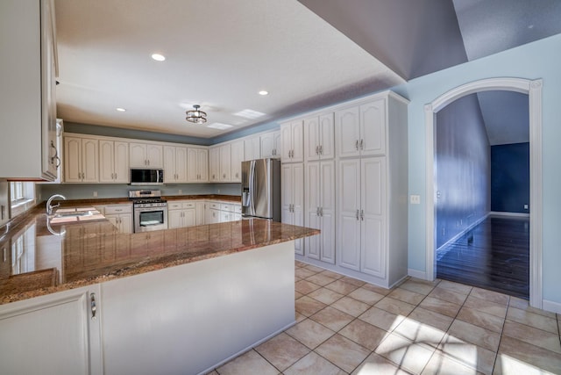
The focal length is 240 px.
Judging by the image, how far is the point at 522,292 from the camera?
2799mm

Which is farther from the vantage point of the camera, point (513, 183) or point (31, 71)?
point (513, 183)

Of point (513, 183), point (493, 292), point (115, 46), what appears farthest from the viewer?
point (513, 183)

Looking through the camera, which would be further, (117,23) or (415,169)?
(415,169)

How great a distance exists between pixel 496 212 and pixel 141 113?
11636 millimetres

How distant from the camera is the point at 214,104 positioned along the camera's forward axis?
4.08m

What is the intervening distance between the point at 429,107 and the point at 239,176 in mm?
4013

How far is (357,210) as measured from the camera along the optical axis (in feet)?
11.0

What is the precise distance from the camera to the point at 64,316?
1.14 metres

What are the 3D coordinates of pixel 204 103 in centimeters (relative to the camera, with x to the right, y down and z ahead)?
(-125, -138, 399)

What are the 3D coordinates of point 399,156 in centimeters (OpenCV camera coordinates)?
(158, -41, 323)

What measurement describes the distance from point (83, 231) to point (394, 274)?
11.2ft

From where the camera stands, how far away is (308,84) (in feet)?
10.9

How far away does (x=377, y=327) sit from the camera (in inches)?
88.5

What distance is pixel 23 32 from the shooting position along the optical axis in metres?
1.05

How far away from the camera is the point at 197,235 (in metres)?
1.79

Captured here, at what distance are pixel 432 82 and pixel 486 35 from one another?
25.5 inches

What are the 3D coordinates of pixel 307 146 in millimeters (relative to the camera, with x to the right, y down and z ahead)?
(433, -667, 3932)

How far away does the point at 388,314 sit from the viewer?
8.05ft

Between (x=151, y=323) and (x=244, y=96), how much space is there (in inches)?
124

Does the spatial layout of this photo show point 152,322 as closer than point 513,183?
Yes

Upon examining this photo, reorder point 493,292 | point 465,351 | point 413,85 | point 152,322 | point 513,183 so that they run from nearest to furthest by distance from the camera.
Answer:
point 152,322 < point 465,351 < point 493,292 < point 413,85 < point 513,183

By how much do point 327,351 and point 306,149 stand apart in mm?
2780
